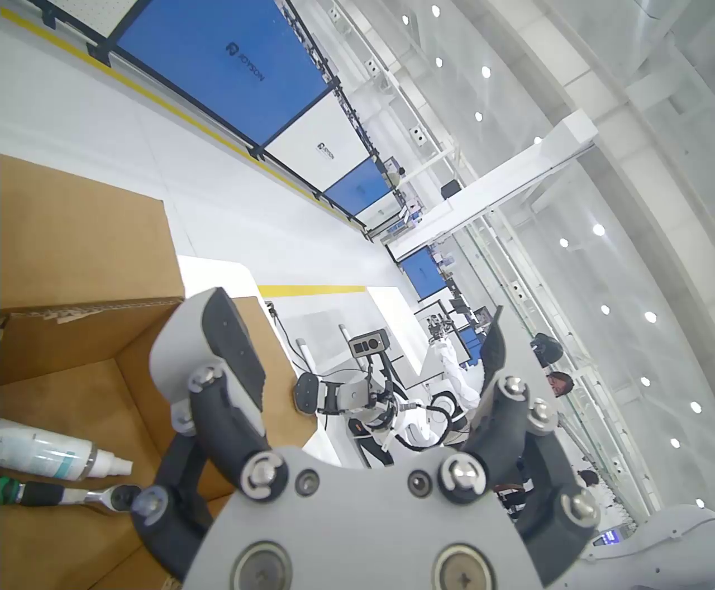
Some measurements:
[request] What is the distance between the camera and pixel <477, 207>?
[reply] Pixel <477, 207> lies at roughly 6.50 metres from the camera.
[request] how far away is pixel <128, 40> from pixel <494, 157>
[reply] The distance from pixel <494, 157> to pixel <128, 40> is 7.89 metres.
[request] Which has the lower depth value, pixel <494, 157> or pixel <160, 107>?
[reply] Comparing pixel <494, 157> and pixel <160, 107>, the smaller distance from the camera belongs to pixel <160, 107>.
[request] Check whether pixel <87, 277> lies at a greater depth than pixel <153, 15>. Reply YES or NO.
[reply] NO
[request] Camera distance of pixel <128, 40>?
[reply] In this image, the depth of pixel <128, 40> is roughly 1.50 metres.
